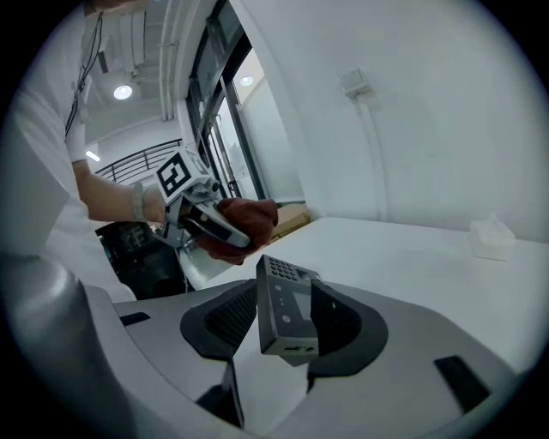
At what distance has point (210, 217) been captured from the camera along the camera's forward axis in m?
0.180

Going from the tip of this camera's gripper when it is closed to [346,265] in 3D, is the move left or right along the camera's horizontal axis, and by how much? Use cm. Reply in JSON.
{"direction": "right", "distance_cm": 17.5}

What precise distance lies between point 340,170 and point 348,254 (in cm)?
33.7

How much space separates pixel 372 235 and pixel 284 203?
1.100 meters

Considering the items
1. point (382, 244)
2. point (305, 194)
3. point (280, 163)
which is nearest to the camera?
point (382, 244)

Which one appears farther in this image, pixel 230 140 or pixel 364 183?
pixel 230 140

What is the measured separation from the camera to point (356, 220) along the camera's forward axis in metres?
0.470

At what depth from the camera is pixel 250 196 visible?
189.1cm

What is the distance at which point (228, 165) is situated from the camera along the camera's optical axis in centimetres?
205.2

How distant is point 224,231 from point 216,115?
8.242 ft

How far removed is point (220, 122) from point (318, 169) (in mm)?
2093

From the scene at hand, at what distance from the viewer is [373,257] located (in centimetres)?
27.1

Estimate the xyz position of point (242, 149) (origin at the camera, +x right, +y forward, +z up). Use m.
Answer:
(-0.426, 1.421, 0.804)

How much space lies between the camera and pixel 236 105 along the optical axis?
49.55 inches

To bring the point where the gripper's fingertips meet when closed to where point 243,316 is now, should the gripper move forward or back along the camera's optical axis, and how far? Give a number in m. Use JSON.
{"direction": "back", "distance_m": 0.029}

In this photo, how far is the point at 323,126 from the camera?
0.448 m

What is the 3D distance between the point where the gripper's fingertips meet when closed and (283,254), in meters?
0.327

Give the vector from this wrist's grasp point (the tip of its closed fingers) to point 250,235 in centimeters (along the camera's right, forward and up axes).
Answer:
(-3.7, 9.8, 2.3)

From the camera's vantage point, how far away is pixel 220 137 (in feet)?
6.297

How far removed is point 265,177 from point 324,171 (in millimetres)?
1041

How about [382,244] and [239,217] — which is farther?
[382,244]

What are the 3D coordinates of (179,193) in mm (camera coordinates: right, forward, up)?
(-140, 157, 33)

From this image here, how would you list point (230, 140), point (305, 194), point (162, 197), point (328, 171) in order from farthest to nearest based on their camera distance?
point (230, 140)
point (305, 194)
point (328, 171)
point (162, 197)

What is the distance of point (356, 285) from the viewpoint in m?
0.221

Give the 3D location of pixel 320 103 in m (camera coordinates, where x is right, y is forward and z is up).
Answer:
(0.170, 0.406, 0.455)

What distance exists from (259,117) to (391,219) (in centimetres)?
140.7

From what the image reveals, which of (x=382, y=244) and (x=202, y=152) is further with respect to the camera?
(x=202, y=152)
